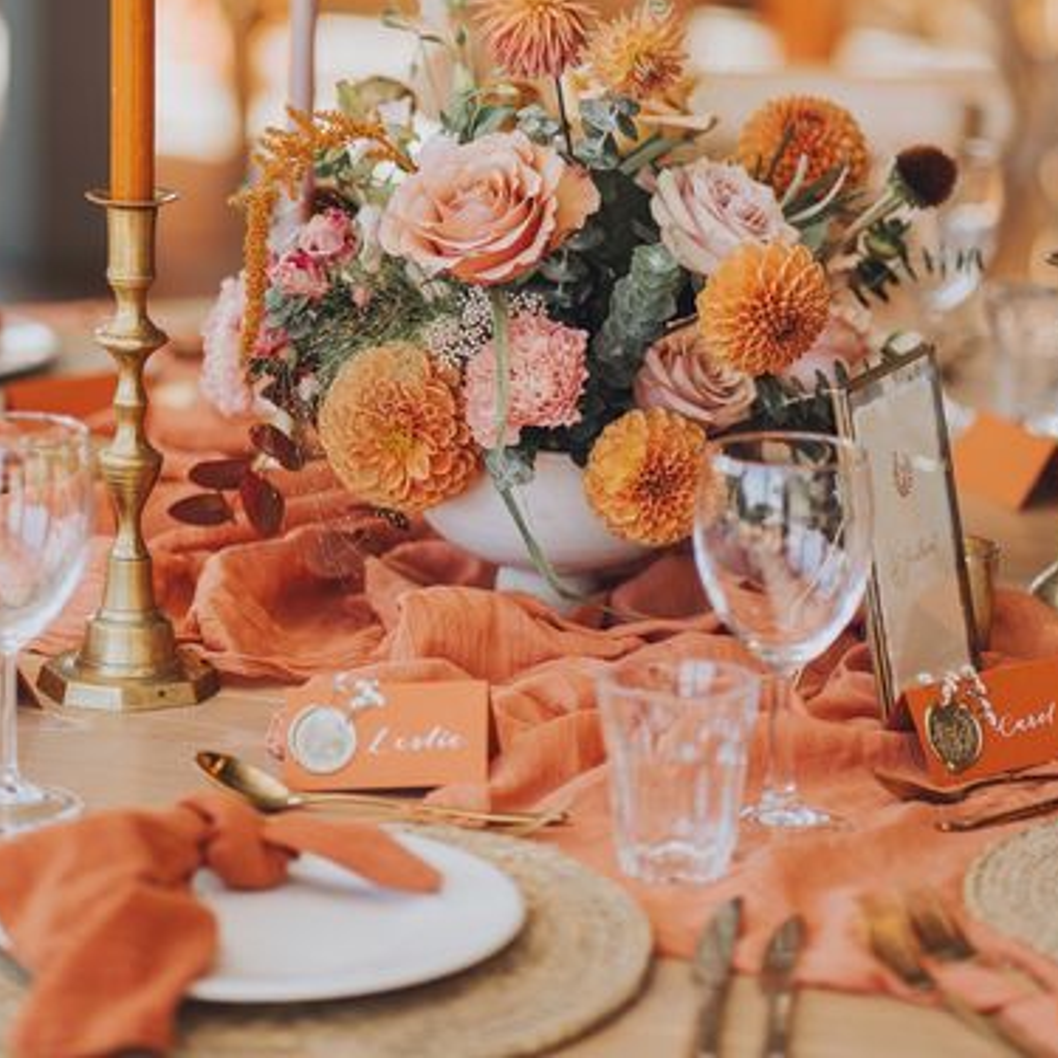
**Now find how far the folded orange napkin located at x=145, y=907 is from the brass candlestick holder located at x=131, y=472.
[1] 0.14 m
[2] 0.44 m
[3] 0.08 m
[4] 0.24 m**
[2]

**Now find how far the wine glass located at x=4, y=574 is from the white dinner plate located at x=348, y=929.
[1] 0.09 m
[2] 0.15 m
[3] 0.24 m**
[3]

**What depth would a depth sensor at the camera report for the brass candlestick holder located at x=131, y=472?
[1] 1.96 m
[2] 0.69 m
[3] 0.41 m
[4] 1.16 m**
[1]

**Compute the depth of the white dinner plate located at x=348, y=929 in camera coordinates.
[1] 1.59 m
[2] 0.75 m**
[1]

